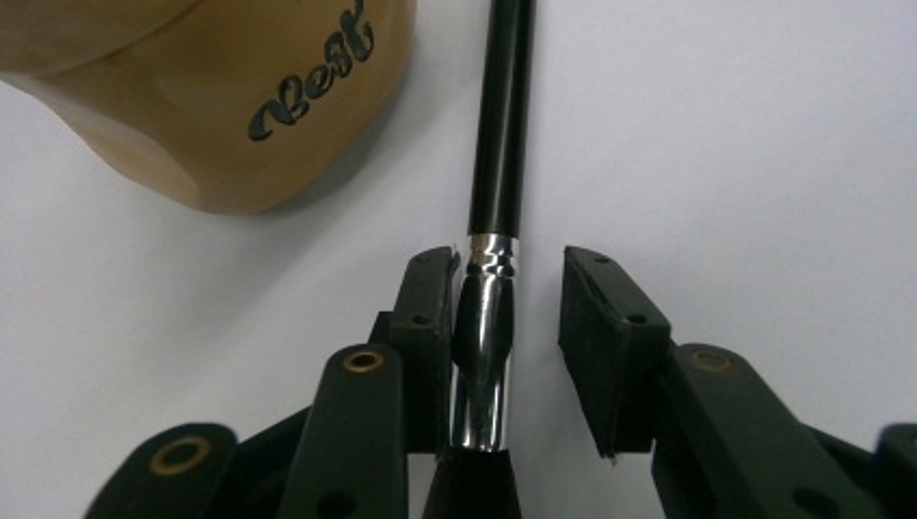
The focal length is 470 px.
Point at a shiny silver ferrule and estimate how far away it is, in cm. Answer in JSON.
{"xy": [483, 340], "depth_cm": 9.7}
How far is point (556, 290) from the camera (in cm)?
11.1
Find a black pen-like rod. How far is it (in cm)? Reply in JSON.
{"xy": [507, 65], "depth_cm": 11.1}
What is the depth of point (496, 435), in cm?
8.7
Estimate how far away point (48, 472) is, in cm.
11.7
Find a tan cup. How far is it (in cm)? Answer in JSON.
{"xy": [217, 91], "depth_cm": 7.7}
